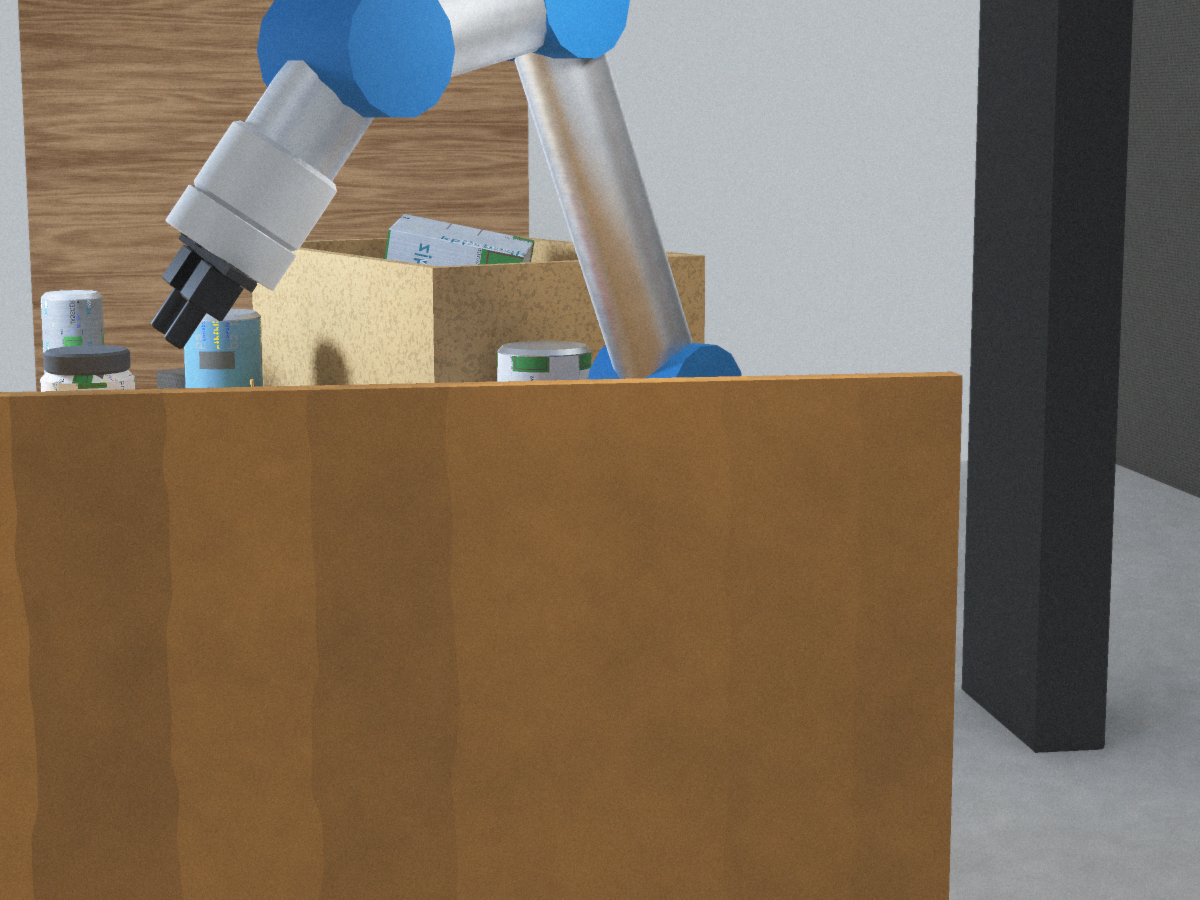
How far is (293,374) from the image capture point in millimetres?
1881

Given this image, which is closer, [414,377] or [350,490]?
[350,490]

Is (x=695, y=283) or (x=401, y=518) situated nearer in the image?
(x=401, y=518)

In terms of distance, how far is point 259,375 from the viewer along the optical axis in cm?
177.1

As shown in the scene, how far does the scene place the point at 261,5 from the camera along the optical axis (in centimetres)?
317.1

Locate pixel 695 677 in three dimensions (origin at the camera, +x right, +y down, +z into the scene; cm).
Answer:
(5.9, 14.0, 126.5)

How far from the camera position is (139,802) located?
1226mm

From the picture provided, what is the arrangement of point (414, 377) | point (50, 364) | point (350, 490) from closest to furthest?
1. point (350, 490)
2. point (50, 364)
3. point (414, 377)

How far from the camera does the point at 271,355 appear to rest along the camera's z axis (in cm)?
192.2

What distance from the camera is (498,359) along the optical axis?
5.281 ft

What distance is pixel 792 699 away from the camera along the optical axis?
127.6 cm

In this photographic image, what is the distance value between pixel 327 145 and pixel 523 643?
321mm

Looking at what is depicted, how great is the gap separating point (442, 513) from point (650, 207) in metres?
0.303

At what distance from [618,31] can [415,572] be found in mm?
385

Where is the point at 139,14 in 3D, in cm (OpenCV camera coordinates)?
(-70.6, -66.7, 314.7)

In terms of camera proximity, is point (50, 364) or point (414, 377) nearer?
point (50, 364)

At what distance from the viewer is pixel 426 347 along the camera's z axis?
1.643 meters

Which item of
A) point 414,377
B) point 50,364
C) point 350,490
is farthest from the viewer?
point 414,377

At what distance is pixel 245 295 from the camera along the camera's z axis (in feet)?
10.625

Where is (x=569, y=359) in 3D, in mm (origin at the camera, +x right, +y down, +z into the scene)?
(-24, -70, 1588)

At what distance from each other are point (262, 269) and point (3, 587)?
24.4 centimetres

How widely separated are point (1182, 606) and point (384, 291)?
3326mm
